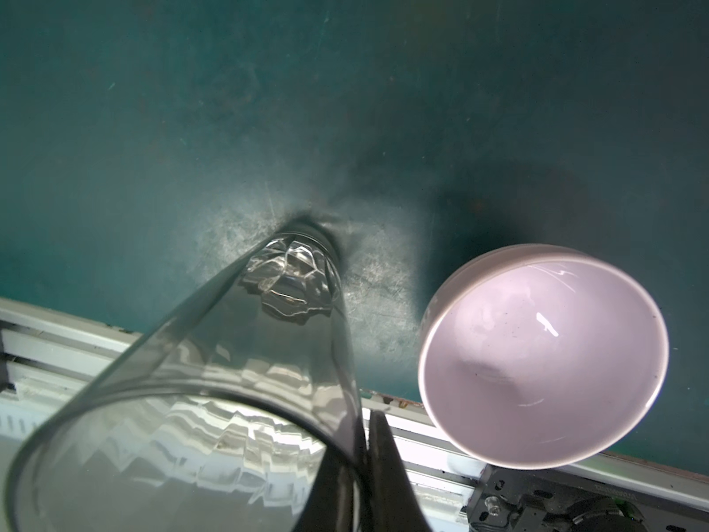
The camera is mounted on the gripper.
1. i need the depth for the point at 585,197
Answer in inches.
7.0
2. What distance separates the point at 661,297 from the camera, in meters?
0.192
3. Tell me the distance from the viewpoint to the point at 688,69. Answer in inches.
6.1
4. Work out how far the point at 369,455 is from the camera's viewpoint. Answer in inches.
3.1
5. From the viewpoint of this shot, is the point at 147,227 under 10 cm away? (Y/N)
N
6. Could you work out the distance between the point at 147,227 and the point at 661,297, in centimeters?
35.0
